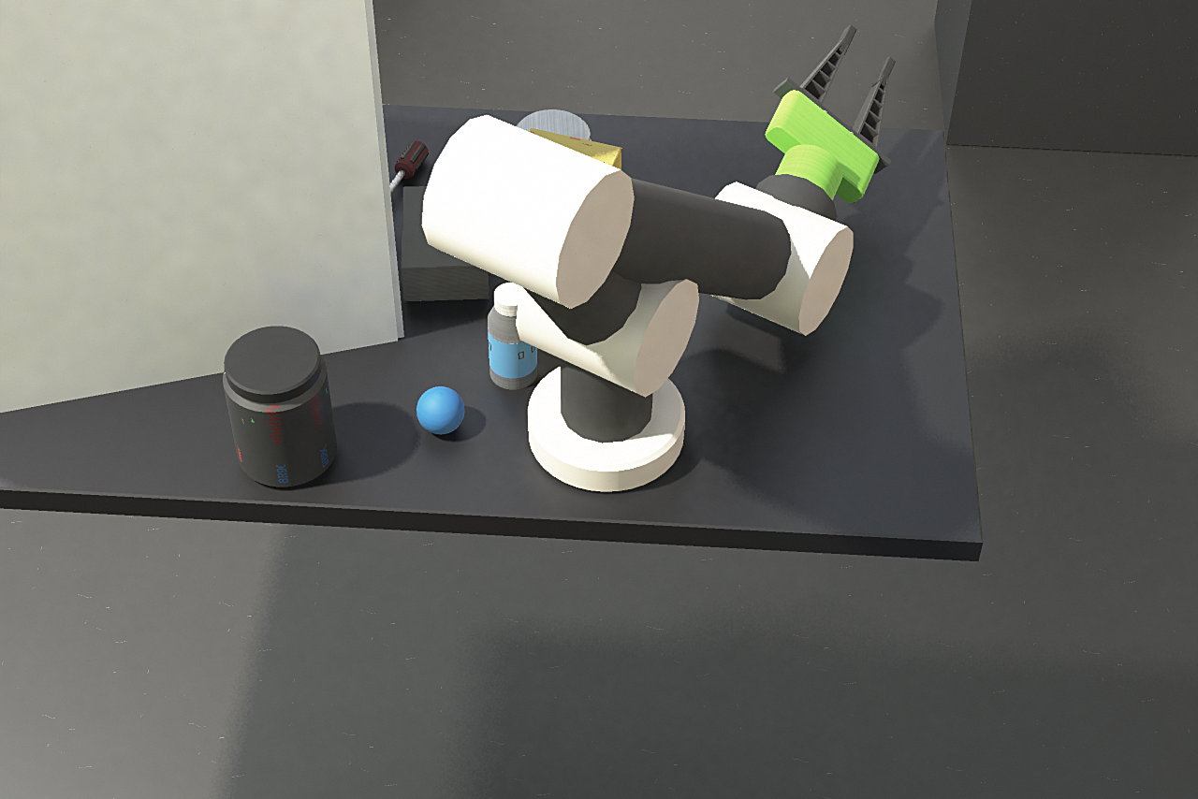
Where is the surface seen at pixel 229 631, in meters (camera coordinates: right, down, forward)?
(-0.507, 0.318, 2.617)

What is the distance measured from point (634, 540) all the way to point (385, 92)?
6.363 ft

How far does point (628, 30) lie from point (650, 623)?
1.366 meters

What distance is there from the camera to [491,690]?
8.381ft

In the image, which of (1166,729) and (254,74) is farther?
(1166,729)

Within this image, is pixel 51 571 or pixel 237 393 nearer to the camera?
pixel 237 393

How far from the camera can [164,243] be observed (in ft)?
5.362

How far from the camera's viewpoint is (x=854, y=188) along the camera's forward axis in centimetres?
182.4

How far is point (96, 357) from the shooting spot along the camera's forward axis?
1.708 metres

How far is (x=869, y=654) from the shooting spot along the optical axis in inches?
102.32

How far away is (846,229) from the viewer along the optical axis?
172.3 cm

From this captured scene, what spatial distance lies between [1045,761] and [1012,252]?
3.228 ft

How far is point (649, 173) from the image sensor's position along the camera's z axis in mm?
1959

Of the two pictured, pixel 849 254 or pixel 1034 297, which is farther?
pixel 1034 297

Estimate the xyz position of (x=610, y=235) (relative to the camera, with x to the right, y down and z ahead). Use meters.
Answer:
(0.009, -0.120, 1.389)

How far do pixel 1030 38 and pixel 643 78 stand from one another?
70.3cm

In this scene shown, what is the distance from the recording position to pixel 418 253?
180.8 centimetres
